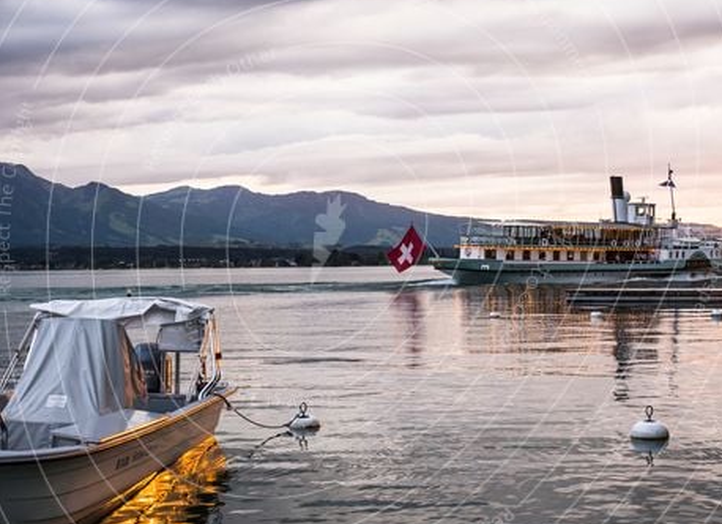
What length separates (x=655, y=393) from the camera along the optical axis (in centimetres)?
3944

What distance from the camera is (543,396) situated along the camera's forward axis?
39085mm

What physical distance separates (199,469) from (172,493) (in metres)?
2.64

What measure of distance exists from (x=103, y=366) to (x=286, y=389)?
65.7 ft

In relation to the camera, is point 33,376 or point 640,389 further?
point 640,389

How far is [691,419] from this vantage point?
33.2 meters

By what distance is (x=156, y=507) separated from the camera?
73.9 feet

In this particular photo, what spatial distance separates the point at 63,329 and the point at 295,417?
35.9 ft

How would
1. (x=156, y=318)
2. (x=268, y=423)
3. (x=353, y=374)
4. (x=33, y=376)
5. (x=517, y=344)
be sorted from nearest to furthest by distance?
(x=33, y=376) < (x=156, y=318) < (x=268, y=423) < (x=353, y=374) < (x=517, y=344)

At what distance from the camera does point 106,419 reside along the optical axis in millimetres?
22968

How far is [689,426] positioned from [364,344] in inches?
1408

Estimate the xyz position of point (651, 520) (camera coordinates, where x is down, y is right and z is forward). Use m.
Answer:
(4.95, 5.57, 20.46)

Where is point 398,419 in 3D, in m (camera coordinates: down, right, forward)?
(5.15, 1.21, 34.77)

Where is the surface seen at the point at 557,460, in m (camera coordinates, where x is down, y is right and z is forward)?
(4.99, 4.93, 26.80)

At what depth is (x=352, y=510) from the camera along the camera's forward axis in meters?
21.8

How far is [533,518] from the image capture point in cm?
2082

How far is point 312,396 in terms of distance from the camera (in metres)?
40.6

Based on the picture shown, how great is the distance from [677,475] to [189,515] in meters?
11.2

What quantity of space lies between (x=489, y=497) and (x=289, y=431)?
10.4 meters

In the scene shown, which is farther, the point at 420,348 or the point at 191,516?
the point at 420,348

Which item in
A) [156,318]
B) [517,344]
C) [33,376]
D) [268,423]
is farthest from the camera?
[517,344]

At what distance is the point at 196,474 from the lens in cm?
2598
